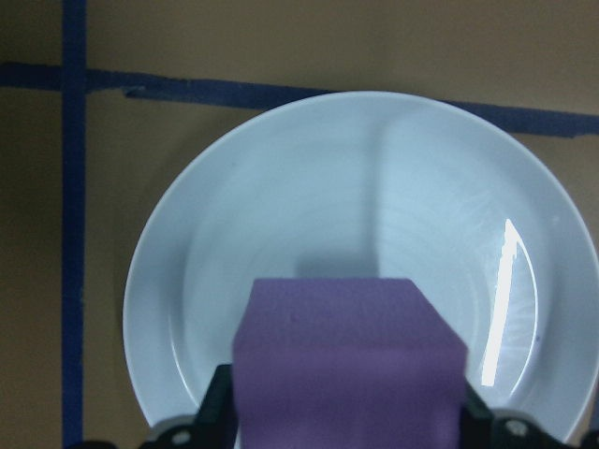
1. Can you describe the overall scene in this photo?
A pale round dish sits on a brown surface marked with strips of dark blue tape. A purple block-like object is in the foreground at the bottom of the view, with dark gripper parts on either side of it.
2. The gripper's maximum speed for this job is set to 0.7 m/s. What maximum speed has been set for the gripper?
The gripper's maximum speed is set to 0.7 m/s.
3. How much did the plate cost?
Can't tell from the photo
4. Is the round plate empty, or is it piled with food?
Empty of food
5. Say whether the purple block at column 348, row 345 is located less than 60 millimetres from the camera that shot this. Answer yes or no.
no
